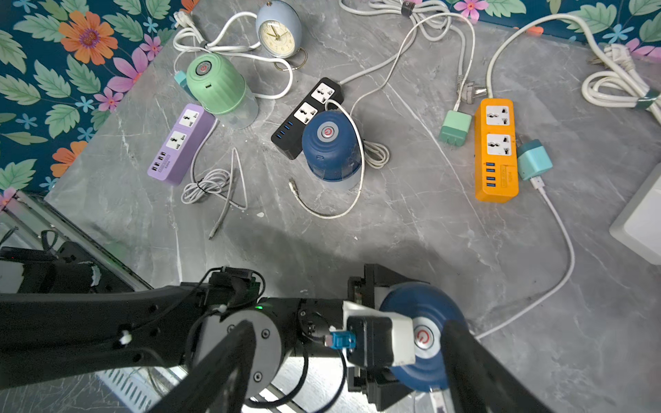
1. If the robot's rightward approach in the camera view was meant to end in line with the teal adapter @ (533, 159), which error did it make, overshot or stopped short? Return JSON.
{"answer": "stopped short"}
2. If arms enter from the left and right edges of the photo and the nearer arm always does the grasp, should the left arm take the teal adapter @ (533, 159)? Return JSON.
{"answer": "no"}
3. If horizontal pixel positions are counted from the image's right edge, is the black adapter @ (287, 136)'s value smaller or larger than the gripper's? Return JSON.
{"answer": "larger"}
